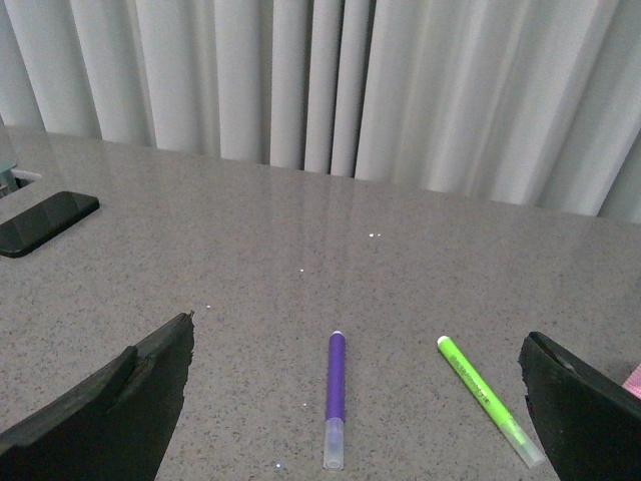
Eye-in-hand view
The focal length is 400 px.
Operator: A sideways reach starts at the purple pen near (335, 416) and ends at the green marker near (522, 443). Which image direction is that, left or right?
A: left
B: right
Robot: B
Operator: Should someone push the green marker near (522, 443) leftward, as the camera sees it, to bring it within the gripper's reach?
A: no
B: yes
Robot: B
